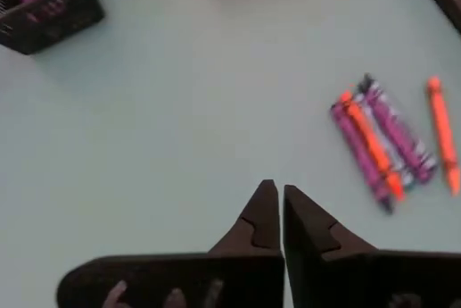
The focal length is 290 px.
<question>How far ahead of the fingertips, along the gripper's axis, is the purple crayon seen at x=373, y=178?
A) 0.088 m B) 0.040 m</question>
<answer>A) 0.088 m</answer>
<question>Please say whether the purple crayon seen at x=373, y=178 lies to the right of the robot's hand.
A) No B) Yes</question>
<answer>B) Yes</answer>
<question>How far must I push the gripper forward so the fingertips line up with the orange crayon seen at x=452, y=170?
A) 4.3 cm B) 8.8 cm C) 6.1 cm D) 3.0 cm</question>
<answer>B) 8.8 cm</answer>
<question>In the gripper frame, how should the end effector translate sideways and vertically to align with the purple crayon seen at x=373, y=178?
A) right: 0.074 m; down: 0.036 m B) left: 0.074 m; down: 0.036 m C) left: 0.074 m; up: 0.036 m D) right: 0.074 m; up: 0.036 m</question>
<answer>A) right: 0.074 m; down: 0.036 m</answer>
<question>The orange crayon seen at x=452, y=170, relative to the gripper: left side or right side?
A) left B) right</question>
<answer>B) right</answer>
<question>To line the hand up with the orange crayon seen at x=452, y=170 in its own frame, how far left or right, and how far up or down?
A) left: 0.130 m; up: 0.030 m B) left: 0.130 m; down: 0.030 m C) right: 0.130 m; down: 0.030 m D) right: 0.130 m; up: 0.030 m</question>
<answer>C) right: 0.130 m; down: 0.030 m</answer>
